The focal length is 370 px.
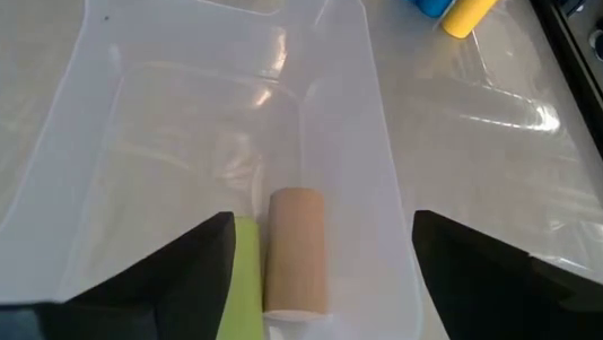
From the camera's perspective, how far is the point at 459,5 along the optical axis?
35.5cm

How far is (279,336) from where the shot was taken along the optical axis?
18.2 cm

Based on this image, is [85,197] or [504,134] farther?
[504,134]

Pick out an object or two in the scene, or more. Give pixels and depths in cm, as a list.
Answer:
- tan cylinder [297,252]: 17.2 cm
- green block [241,297]: 15.3 cm

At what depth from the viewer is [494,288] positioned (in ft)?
0.235

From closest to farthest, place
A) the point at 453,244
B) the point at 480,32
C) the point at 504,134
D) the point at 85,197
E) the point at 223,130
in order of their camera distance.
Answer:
the point at 453,244 < the point at 85,197 < the point at 223,130 < the point at 504,134 < the point at 480,32

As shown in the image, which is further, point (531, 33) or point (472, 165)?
point (531, 33)

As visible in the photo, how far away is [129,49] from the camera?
0.799 ft

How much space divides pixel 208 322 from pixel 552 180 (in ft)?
1.051

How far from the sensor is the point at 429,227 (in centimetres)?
9.8

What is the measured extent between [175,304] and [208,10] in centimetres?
27.1

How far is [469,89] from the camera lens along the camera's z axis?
1.103 feet

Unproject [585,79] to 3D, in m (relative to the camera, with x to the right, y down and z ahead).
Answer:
(0.282, -0.090, 0.376)

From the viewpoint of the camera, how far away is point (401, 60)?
32.9 cm

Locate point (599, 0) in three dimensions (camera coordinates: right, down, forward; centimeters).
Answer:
(208.6, -118.9, 267.0)

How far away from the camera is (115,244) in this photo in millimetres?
179

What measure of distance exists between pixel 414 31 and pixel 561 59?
18.0cm

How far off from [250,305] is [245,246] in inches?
0.99
